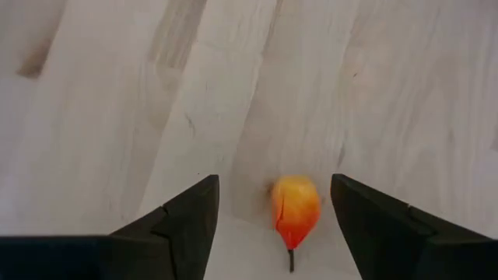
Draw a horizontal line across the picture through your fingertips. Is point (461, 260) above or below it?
below
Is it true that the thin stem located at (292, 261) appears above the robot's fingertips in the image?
no
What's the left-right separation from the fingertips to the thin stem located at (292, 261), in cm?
right 1.4 centimetres
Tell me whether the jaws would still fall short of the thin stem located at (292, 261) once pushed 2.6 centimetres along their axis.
no
